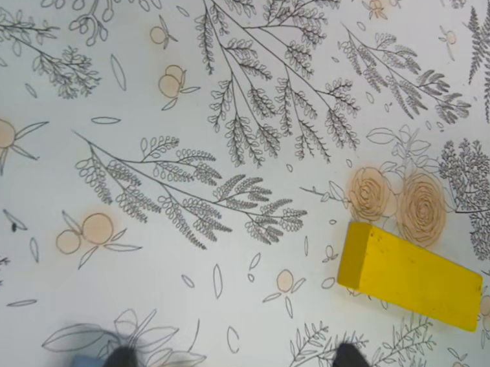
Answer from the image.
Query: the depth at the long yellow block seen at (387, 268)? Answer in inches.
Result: 8.3 in.
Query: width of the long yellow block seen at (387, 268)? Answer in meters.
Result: 0.029 m.
